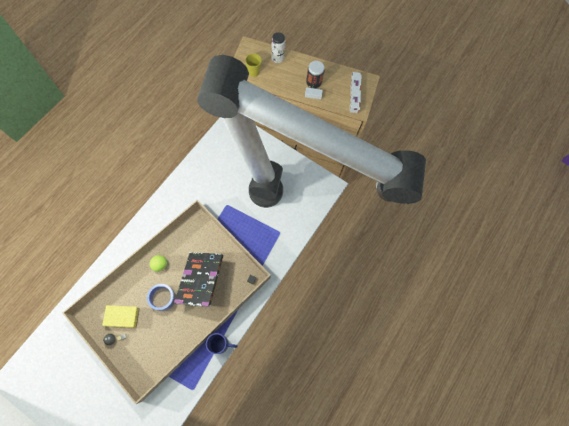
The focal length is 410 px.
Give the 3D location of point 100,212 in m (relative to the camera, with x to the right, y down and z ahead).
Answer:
(-1.138, -0.003, 2.521)

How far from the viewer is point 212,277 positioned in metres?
1.410

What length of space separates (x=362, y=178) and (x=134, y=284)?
166.7 cm

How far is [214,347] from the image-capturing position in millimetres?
1432

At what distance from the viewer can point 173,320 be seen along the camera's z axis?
145.8 cm

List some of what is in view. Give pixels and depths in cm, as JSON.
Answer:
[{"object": "sponge", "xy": [121, 316], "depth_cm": 142.0}, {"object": "mug", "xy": [218, 343], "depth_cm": 143.6}, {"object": "book", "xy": [199, 280], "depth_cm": 141.8}]

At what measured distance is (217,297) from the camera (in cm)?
149.2

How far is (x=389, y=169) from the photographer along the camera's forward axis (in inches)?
42.66

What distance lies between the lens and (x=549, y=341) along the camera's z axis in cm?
239.5

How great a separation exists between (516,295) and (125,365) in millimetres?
2238

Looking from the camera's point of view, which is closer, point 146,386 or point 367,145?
point 367,145

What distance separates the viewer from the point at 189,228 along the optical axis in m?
1.572

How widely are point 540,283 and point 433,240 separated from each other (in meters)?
0.695

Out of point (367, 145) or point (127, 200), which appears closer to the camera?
point (367, 145)

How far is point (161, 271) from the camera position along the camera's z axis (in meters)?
1.514

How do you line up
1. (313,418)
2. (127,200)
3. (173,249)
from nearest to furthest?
(173,249) < (313,418) < (127,200)

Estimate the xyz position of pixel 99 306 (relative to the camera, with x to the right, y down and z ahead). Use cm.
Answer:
(-66.6, 33.7, 146.2)

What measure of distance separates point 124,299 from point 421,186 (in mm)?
1094
